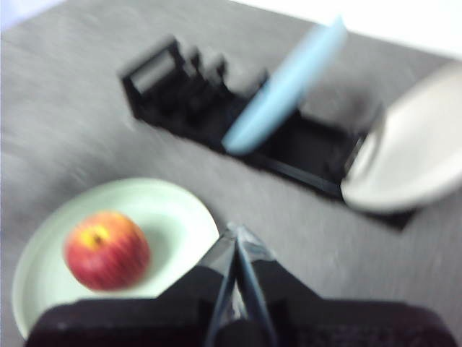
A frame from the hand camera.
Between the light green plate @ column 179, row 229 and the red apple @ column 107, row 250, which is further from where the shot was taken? Probably the light green plate.
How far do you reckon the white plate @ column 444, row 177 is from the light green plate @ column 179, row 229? Best guess: 10.4 inches.
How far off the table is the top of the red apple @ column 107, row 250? It reaches 2.8 inches.
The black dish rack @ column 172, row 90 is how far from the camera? Roughly 18.7 inches from the viewpoint.
